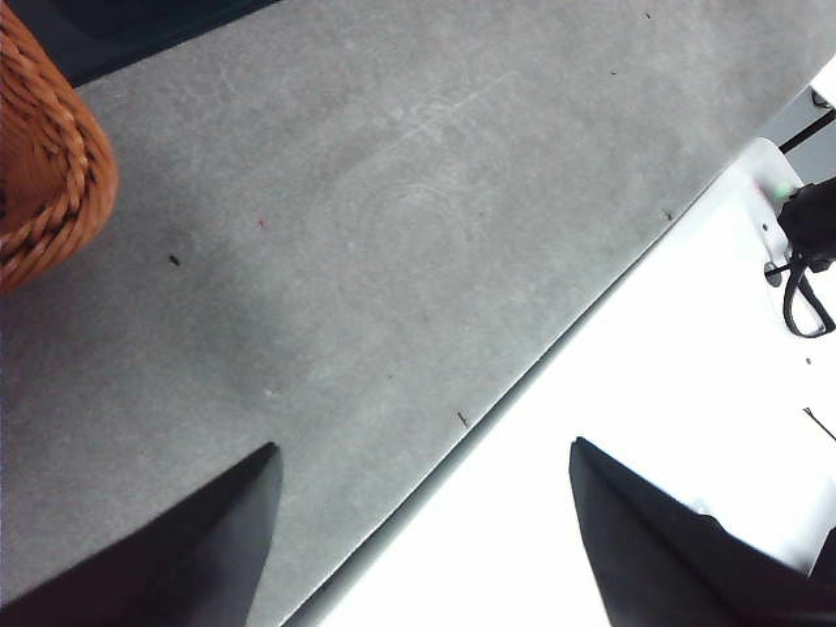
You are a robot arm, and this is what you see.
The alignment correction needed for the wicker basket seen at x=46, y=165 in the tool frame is 13 centimetres to the left and 5 centimetres up.
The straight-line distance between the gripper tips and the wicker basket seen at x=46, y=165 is 17 centimetres.
